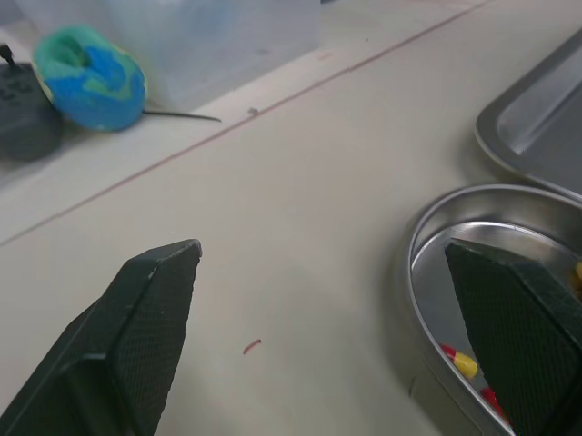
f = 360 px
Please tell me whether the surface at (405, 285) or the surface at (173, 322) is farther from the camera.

the surface at (405, 285)

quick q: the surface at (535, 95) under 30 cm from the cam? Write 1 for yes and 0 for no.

1

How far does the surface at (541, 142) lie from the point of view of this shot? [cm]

about 22.8 cm

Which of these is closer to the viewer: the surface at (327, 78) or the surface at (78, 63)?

the surface at (78, 63)

